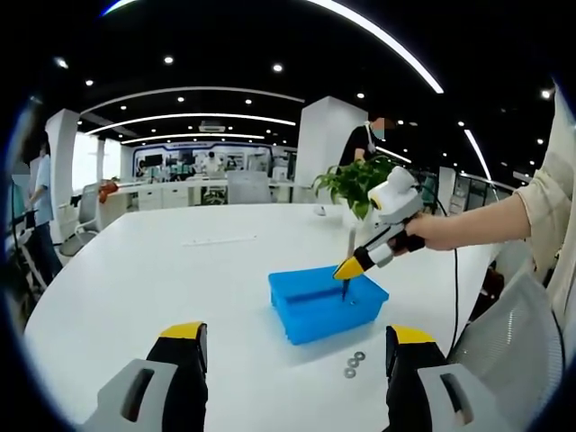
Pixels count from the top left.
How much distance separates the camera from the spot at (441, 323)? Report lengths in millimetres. ~253 millimetres.
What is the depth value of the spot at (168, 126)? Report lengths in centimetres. ~367 centimetres.
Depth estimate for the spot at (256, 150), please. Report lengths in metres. ~4.68 metres.
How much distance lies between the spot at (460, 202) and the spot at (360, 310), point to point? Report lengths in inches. ~237 inches.
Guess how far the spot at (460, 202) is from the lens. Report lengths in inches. ~157 inches.
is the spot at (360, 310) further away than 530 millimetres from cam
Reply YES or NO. NO.
